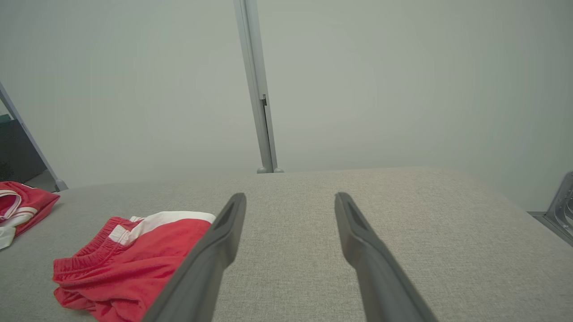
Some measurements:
Q: i need the depth for pixel (x=460, y=179)
No need to be exact.
A: 0.42 m
Q: i need the depth for the garment at (x=156, y=253)
No need to be exact.
A: 0.25 m
Q: i need the depth for pixel (x=509, y=262)
No need to be exact.
A: 0.25 m
Q: i need the depth for pixel (x=358, y=103)
No need to be exact.
A: 0.69 m
Q: i need the depth for pixel (x=201, y=102)
No need to be exact.
A: 0.75 m
Q: i need the depth for pixel (x=516, y=222)
No need to be exact.
A: 0.30 m
Q: What's the straight distance from the garment at (x=156, y=253) over to pixel (x=201, y=102)? No need to be exact.
A: 0.63 m
Q: depth of pixel (x=453, y=158)
No need to be exact.
A: 0.73 m
